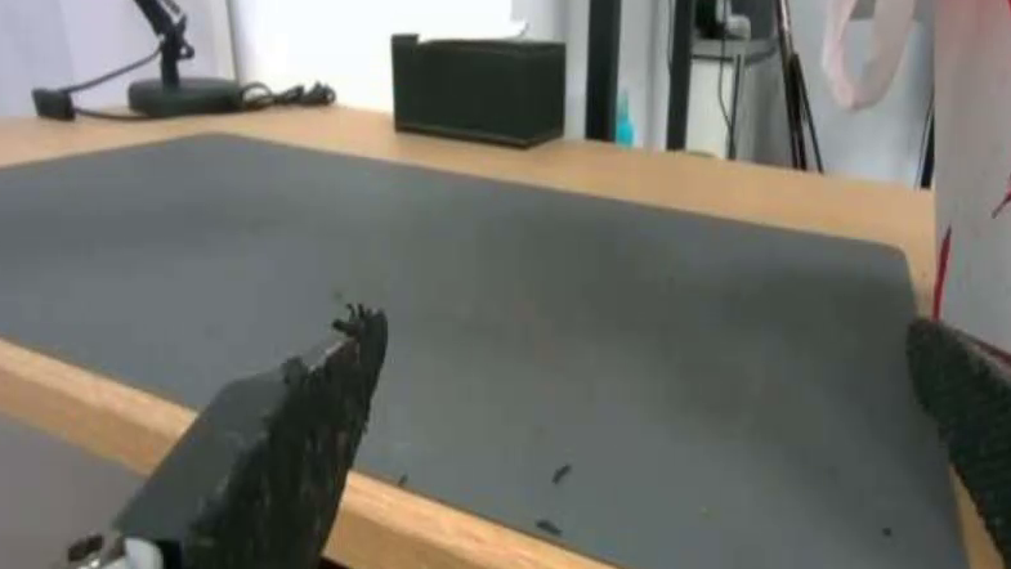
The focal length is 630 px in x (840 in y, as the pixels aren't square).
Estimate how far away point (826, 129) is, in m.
3.047
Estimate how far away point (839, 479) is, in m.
0.273
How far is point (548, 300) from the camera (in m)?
0.420
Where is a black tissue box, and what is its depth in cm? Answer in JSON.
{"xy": [477, 90], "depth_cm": 80.1}
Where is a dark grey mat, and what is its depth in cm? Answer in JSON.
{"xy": [495, 318], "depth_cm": 39.5}
